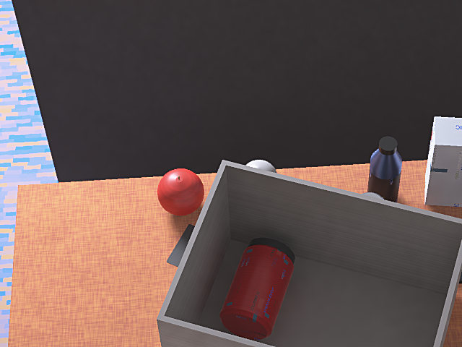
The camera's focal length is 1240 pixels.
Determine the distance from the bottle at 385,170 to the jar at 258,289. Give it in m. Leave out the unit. 0.3
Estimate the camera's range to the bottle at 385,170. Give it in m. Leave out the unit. 2.1
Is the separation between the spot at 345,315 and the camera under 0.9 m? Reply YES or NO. NO
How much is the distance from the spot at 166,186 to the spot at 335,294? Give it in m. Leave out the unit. 0.3
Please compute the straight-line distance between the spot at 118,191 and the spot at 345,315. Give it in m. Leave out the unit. 0.5
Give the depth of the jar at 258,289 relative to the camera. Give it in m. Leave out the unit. 2.0
